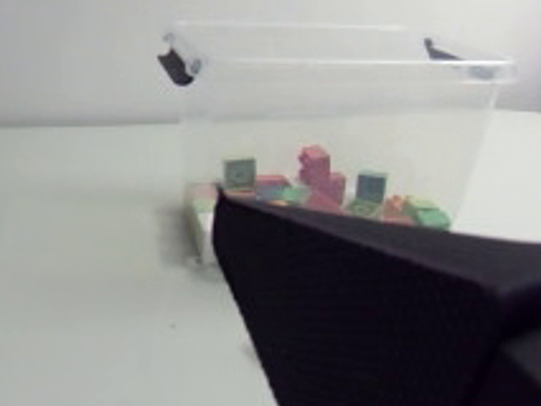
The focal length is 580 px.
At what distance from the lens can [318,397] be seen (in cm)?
8.3

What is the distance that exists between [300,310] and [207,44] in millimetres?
471

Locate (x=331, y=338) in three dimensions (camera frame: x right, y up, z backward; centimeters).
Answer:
(1.0, -1.9, -8.0)

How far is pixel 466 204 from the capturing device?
0.640 m

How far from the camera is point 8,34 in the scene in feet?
2.233

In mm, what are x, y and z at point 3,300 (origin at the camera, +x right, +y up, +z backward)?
(-185, -77, -383)

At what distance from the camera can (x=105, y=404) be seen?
1.042 feet

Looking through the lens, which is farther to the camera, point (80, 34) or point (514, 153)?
point (514, 153)

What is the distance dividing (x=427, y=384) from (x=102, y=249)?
1.448 feet

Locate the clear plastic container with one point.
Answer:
(333, 92)

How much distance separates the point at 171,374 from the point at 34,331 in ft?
0.323

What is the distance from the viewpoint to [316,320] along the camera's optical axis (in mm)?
83

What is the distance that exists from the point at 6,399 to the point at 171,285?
170 millimetres

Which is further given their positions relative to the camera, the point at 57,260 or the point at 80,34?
the point at 80,34

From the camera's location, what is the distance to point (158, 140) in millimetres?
741

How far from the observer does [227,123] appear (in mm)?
394

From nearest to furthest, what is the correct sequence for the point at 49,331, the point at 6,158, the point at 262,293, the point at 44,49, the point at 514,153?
the point at 262,293, the point at 49,331, the point at 6,158, the point at 44,49, the point at 514,153

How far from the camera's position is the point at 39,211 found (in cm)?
51.6
